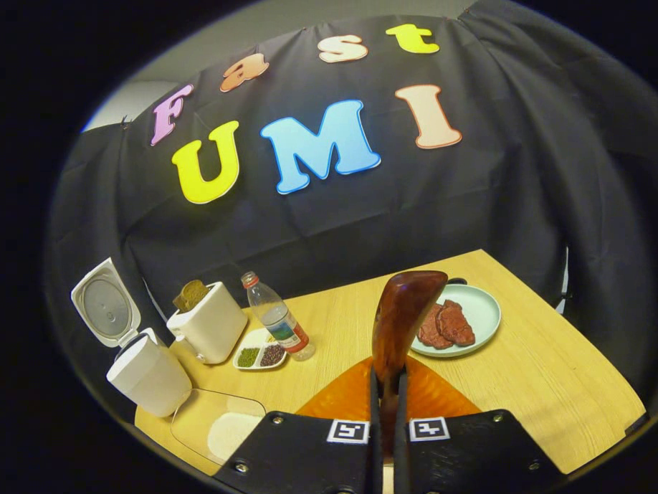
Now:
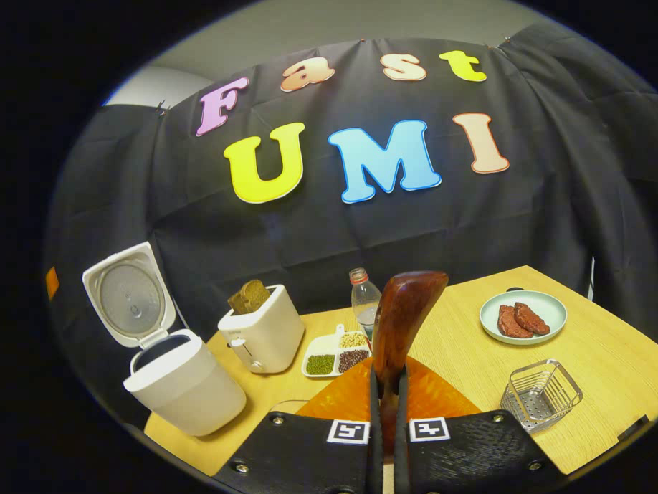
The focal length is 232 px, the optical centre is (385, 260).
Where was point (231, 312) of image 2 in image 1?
[177, 311]
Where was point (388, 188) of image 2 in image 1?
[323, 174]
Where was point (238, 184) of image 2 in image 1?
[185, 187]
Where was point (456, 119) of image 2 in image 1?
[398, 93]
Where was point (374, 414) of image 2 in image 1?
on the gripper
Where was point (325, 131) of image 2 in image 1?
[259, 125]
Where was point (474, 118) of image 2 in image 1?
[420, 91]
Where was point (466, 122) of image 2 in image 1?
[410, 95]
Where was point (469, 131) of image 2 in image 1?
[414, 105]
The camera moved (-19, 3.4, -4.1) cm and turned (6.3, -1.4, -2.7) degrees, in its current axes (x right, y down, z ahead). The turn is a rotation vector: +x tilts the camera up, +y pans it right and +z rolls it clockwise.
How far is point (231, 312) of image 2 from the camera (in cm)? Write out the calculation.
In image 1: (177, 311)
Lens distortion: too large to triangulate
Depth ≈ 45.7 cm
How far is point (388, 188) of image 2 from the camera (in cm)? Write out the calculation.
In image 1: (323, 174)
Lens distortion: too large to triangulate
Depth ≈ 77.1 cm
